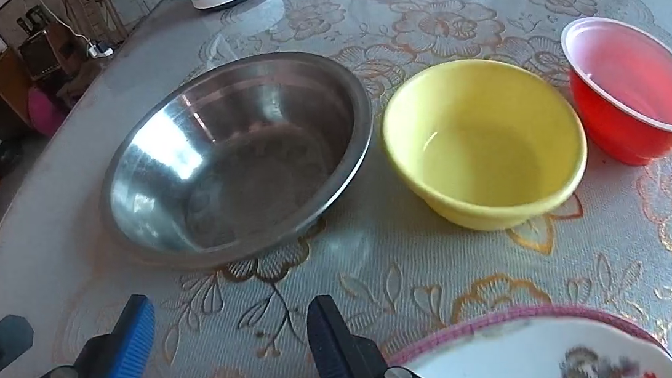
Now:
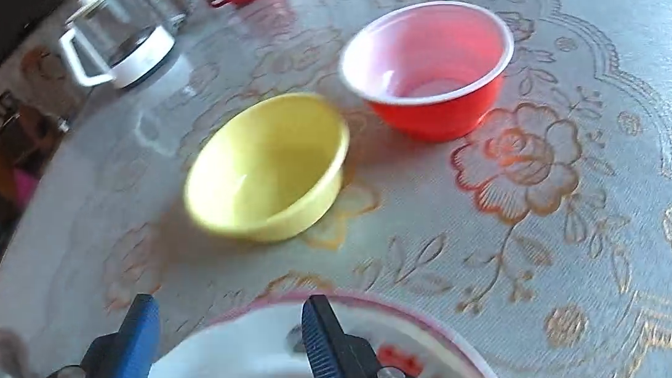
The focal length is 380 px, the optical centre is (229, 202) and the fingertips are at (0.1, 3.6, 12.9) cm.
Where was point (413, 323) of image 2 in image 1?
[664, 348]
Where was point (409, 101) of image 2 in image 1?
[636, 115]
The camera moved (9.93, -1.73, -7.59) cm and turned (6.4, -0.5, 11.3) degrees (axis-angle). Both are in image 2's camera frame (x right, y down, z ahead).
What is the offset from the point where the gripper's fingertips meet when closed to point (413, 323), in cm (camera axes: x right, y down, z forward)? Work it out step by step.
Same point in image 1: (664, 348)
Lens distortion: too large to triangulate
Estimated depth ≈ 12.4 cm
Right of the camera ≈ 6.8 cm
Down from the camera ≈ 4.5 cm
Offset = (right, down, depth) - fingertips = (6.8, 4.5, 12.4) - (0.1, 3.6, 12.9) = (6.7, 0.9, -0.5) cm
Would the fingertips close on that exact spot? no
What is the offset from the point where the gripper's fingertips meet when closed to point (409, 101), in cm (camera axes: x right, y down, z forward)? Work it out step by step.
Same point in image 1: (636, 115)
Lens distortion: too large to triangulate
Estimated depth ≈ 17.0 cm
Right of the camera ≈ 9.0 cm
Down from the camera ≈ -5.1 cm
Offset = (right, down, depth) - fingertips = (9.0, -5.1, 17.0) - (0.1, 3.6, 12.9) = (8.9, -8.7, 4.1) cm
Would the fingertips close on that exact spot? no
